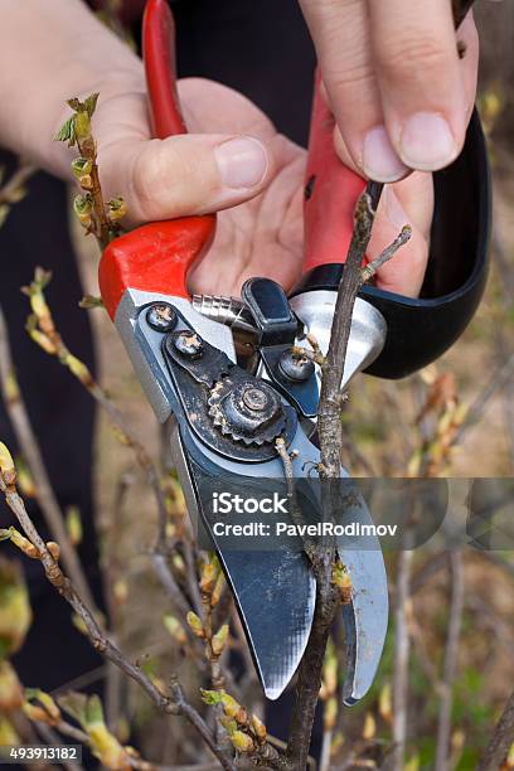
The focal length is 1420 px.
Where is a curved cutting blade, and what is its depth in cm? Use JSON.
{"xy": [363, 604], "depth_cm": 36.6}
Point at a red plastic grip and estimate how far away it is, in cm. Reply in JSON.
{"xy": [326, 192], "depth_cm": 46.0}
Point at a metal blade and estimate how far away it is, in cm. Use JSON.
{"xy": [253, 577], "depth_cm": 36.8}
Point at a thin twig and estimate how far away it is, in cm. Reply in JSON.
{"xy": [340, 344], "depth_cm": 33.5}
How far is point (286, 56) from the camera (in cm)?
66.5
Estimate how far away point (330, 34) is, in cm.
37.6
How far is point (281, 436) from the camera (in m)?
0.397
